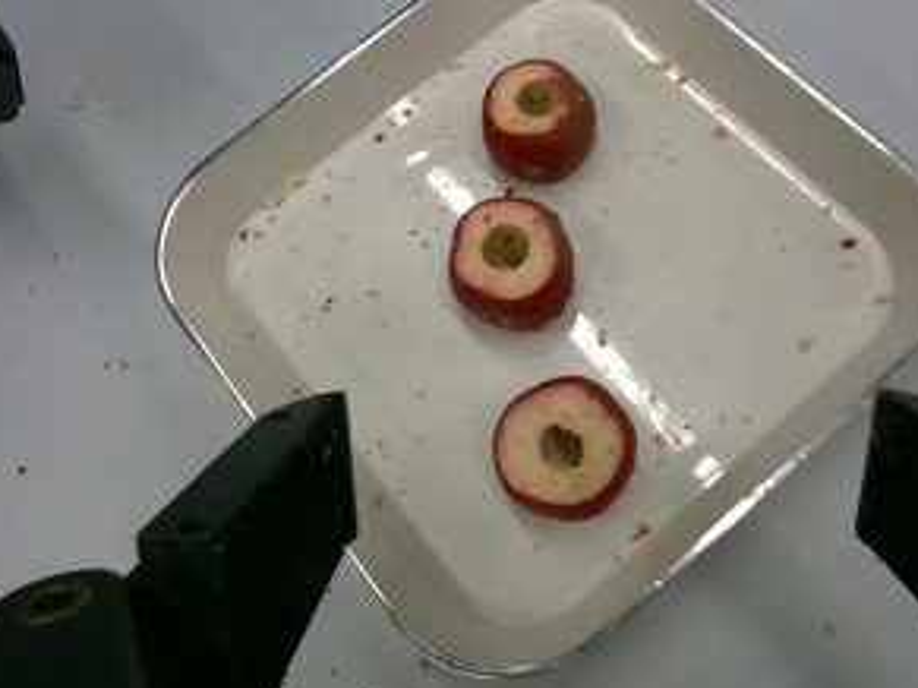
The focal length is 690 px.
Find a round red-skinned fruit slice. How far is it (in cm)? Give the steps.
Position in the image: (566, 443)
Opposite edges: (514, 400), (613, 498)
Size in pixels = √((613 − 514)² + (498 − 400)²) = 139 px
True size ≈ 2.9 cm
Depth = focal length × true size ÷ size in pixels = 690 × 2.9 ÷ 139 = 14.4 cm
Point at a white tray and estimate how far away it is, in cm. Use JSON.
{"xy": [761, 231], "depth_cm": 17.0}
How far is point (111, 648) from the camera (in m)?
0.055
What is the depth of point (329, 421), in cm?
8.9
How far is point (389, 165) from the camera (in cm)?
18.7
